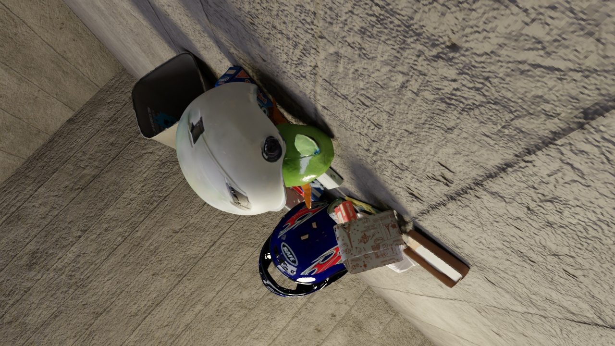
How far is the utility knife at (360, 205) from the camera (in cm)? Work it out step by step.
Edges: (344, 198), (380, 212)
Actual span across the view ≈ 9.0 cm
Span in the image = √((380 - 344)² + (212 - 198)²) = 39 px
Focal length ≈ 440 px
Distance = focal length × actual span / span in the image = 440 × 9.0 / 39 = 101.5 cm
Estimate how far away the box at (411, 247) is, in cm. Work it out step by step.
Edges: (339, 248), (469, 268)
Actual span across the view ≈ 27.6 cm
Span in the image = √((469 - 339)² + (268 - 248)²) = 132 px
Distance = focal length × actual span / span in the image = 440 × 27.6 / 132 = 92.0 cm
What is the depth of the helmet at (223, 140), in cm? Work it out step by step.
Edges: (233, 82), (234, 214)
Actual span across the view ≈ 24.3 cm
Span in the image = √((234 - 233)² + (214 - 82)²) = 132 px
Distance = focal length × actual span / span in the image = 440 × 24.3 / 132 = 81.0 cm
